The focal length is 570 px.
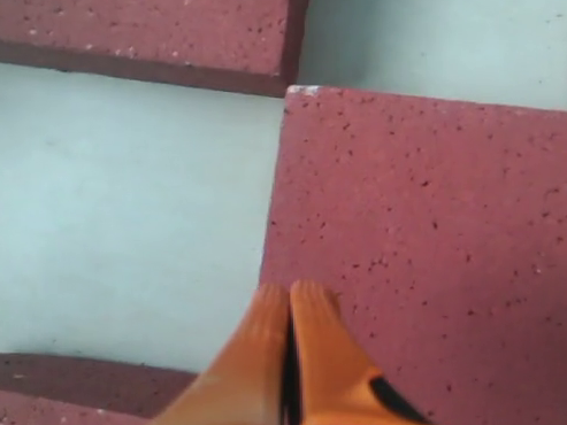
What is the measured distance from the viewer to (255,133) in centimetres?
24.7

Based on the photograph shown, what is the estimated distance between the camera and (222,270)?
250 mm

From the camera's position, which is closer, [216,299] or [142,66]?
[142,66]

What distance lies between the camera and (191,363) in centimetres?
25.4

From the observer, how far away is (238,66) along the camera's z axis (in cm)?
19.8

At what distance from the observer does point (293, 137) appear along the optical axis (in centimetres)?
19.5

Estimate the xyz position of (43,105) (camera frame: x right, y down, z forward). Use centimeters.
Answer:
(-11.0, -5.0, 26.2)

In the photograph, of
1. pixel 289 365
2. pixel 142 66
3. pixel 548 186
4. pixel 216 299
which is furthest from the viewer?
pixel 216 299

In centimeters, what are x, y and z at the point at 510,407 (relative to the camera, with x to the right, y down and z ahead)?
(7.3, 6.2, 18.6)

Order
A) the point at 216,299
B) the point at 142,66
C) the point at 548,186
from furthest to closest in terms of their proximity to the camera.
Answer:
the point at 216,299, the point at 142,66, the point at 548,186

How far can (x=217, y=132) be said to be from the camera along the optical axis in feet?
0.819

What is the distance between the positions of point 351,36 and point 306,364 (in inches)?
7.23

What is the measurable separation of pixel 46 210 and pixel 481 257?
18.9 cm

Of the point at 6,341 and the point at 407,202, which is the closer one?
the point at 407,202

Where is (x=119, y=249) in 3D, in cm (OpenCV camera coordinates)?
(-7.3, 1.6, 25.7)

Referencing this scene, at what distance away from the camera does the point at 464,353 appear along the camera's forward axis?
18.8 cm

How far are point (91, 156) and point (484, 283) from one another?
17.6 cm

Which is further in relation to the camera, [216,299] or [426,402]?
[216,299]

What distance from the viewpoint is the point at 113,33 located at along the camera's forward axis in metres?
0.205

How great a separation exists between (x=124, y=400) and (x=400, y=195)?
125 mm

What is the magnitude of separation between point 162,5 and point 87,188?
9.7 centimetres

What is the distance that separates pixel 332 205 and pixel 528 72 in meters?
0.106

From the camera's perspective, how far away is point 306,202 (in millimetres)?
195
